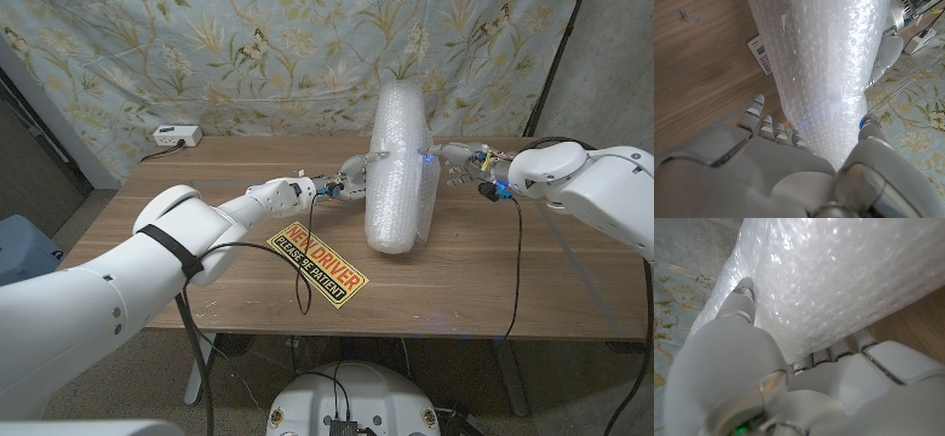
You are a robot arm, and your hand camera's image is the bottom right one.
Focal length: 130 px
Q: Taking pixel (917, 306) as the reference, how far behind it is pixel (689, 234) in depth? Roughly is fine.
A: 62 centimeters
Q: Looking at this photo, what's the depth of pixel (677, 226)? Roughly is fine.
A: 75 centimeters
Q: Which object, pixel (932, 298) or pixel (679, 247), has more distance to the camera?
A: Pixel (679, 247)
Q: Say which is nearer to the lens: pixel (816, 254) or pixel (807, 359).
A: Pixel (816, 254)
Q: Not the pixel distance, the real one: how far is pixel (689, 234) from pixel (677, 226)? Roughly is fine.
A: 6 centimeters
